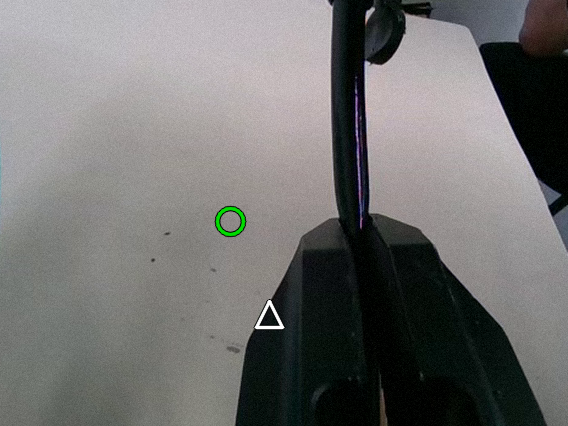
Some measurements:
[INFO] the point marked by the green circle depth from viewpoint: 9.0 inches.
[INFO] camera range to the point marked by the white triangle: 2.8 inches.
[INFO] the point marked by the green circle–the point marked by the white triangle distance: 6.2 inches.
